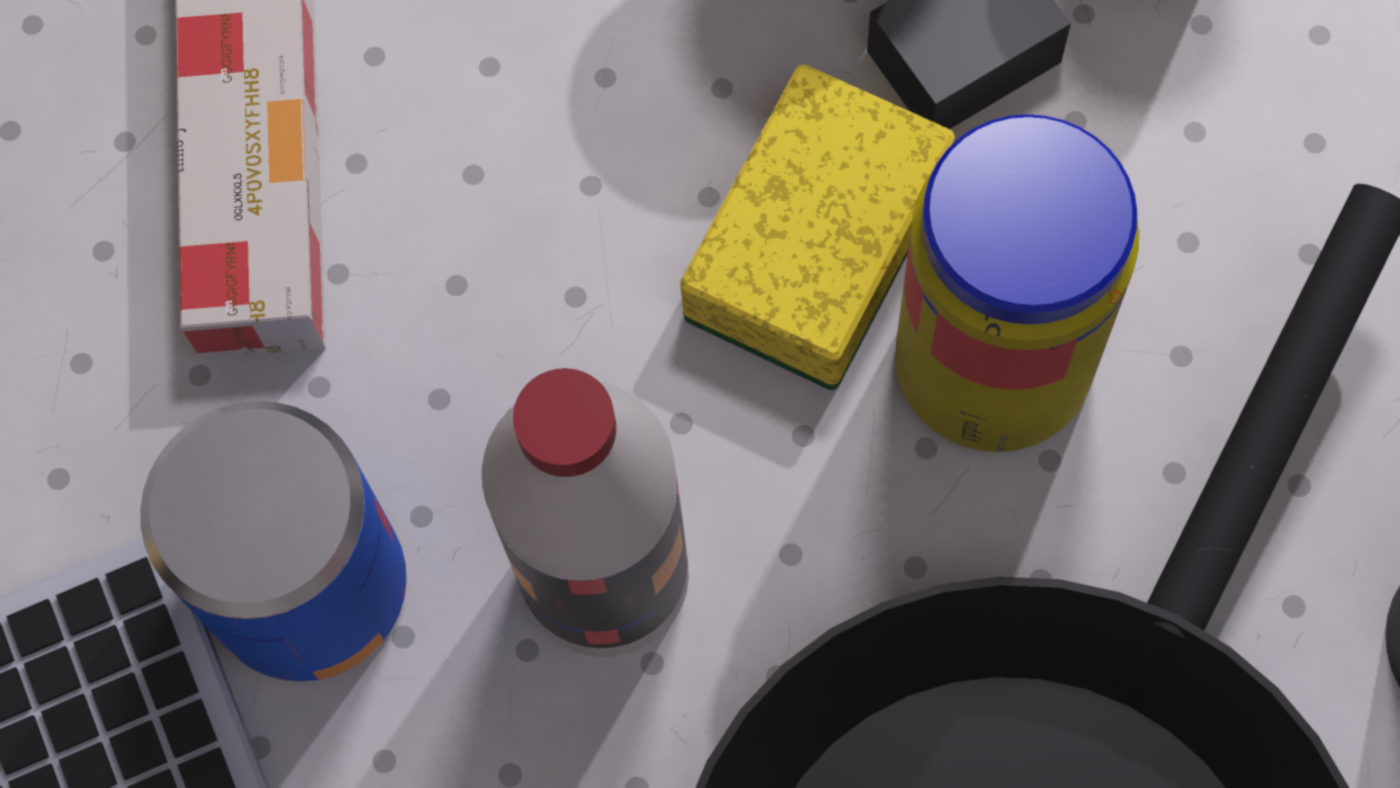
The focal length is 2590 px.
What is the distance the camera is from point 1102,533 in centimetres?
94.9

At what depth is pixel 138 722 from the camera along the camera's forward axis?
92.4cm

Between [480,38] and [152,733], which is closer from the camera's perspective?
[152,733]

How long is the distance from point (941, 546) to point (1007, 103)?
17.9 centimetres

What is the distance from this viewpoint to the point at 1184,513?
0.951 metres

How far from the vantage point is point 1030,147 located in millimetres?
833

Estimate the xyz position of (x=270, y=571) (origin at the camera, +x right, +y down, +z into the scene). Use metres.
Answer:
(-0.139, 0.058, 0.840)

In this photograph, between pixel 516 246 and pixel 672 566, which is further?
pixel 516 246

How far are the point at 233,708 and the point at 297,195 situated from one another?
0.623 ft

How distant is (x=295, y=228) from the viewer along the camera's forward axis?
957mm

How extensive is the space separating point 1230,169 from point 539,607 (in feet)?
1.046

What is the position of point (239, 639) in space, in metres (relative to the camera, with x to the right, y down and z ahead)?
(-0.156, 0.083, 0.876)

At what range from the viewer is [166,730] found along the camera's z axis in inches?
36.21

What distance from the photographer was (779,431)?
3.166 feet

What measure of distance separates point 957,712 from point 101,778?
0.304 meters

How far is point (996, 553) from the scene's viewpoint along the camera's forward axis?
3.111 ft

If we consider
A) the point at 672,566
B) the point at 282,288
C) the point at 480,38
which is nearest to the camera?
the point at 672,566
